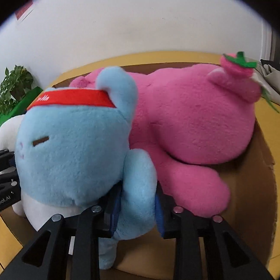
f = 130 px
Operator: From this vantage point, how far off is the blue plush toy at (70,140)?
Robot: 3.0 in
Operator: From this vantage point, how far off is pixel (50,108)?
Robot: 3.1 in
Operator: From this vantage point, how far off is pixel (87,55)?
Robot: 25.4 in
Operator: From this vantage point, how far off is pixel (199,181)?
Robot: 4.7 in
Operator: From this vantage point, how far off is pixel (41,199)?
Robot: 2.8 in
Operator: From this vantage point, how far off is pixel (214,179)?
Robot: 4.7 in
